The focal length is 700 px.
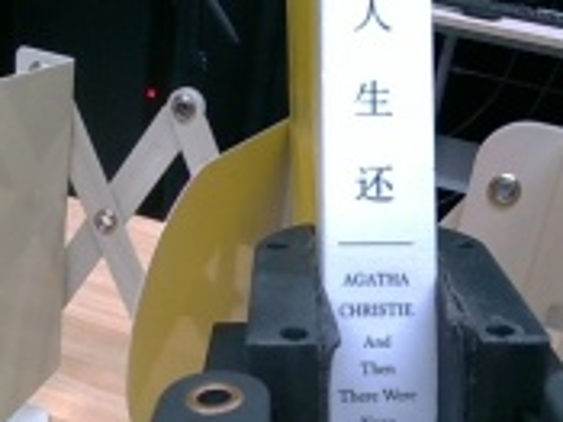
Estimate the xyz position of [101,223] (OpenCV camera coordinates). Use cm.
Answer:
(-7.1, 0.5, 28.1)

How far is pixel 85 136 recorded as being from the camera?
10.80 inches

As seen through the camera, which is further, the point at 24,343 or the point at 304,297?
the point at 24,343

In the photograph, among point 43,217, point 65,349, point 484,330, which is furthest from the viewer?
point 65,349

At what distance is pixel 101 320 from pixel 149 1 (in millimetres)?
1280

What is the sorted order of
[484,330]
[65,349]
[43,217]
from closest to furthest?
[484,330]
[43,217]
[65,349]

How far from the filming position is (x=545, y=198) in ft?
0.686

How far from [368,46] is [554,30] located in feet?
5.205

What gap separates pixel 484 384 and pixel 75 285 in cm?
25.3

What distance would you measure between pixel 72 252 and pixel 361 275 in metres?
0.227

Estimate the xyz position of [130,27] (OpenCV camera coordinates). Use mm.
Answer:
(-333, -405, 1571)

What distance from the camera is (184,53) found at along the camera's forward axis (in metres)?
1.673

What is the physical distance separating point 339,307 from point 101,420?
253 mm

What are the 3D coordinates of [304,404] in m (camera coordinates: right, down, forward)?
(0.002, 0.021, 0.075)

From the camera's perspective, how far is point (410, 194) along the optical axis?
0.085 meters

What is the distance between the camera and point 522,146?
0.206 metres

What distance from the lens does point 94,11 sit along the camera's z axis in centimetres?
158.4

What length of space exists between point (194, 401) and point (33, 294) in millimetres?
227

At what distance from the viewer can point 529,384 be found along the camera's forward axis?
7.2 cm

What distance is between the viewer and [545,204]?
210mm

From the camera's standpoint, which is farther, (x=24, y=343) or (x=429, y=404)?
(x=24, y=343)

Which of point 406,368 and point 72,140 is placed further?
point 72,140

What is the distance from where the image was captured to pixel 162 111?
0.852 ft
